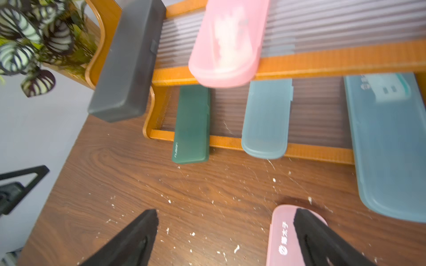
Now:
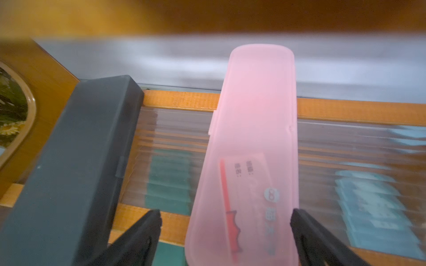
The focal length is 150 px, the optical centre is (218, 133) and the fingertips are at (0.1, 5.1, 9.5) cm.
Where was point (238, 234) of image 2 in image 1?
[219, 49]
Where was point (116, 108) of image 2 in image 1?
[146, 12]
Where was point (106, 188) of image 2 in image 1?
[146, 57]
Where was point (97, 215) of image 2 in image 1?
[142, 68]
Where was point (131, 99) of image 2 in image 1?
[156, 7]
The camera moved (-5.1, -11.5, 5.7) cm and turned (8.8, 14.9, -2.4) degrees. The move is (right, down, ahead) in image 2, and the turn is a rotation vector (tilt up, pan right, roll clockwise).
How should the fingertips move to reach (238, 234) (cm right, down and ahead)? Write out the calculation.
In image 1: (219, 49)
Lens distortion: small, but non-square pixels can throw off triangulation
Estimated depth ≈ 10.2 cm
Right of the camera ≈ 1.3 cm
Down from the camera ≈ 6.4 cm
Offset = (right, down, depth) - fingertips = (1.3, 6.4, 10.2) - (0.1, 5.1, 9.5) = (1.2, 1.3, 0.7) cm
Between the fingers? maybe
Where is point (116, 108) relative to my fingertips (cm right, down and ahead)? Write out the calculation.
In image 1: (146, 12)
Lens distortion: small, but non-square pixels can throw off triangulation
Estimated depth ≈ 14.8 cm
Right of the camera ≈ -10.2 cm
Down from the camera ≈ -2.3 cm
Offset = (right, down, depth) - fingertips = (-10.2, -2.3, 14.8) - (0.1, 5.1, 9.5) = (-10.3, -7.4, 5.3) cm
Between the fingers? no
